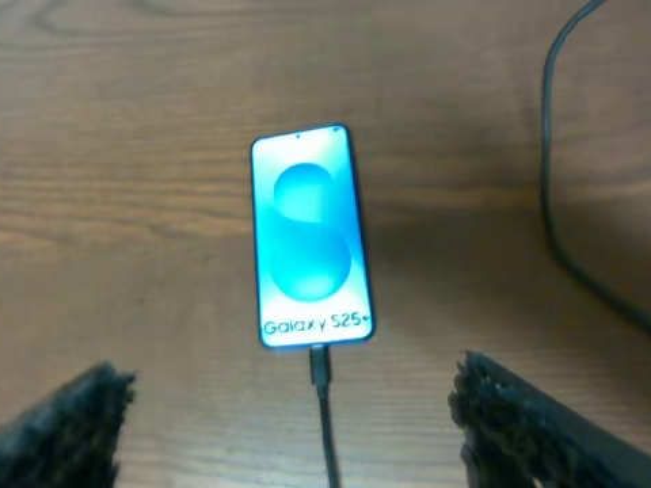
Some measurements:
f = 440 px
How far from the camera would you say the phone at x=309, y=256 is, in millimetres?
about 297 millimetres
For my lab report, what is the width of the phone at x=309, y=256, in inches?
about 2.9 inches
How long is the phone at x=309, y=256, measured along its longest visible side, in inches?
about 6.1 inches
